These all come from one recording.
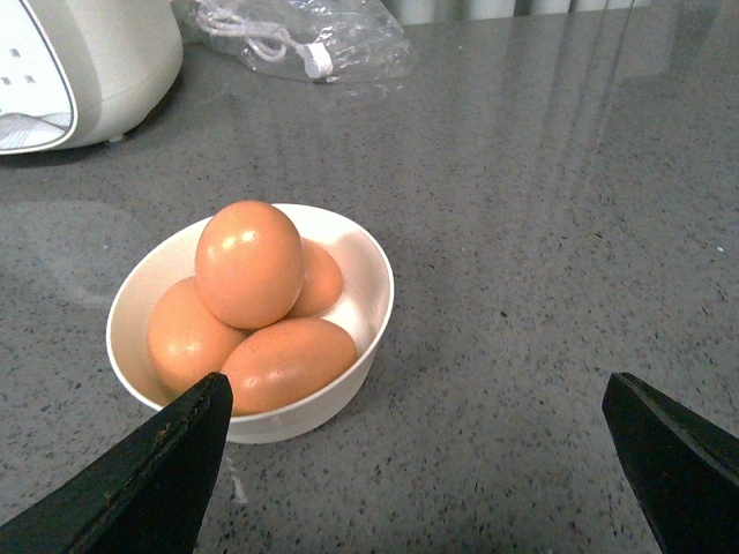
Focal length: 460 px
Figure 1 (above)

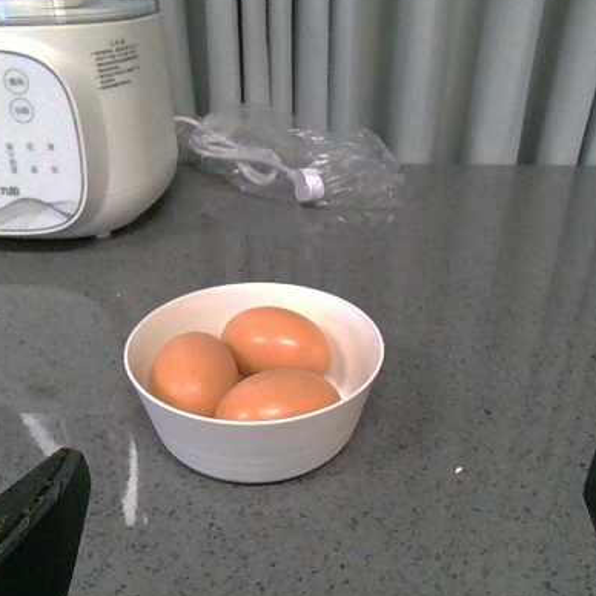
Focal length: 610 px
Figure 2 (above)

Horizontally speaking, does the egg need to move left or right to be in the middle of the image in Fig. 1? Right.
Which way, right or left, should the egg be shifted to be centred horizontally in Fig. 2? Right.
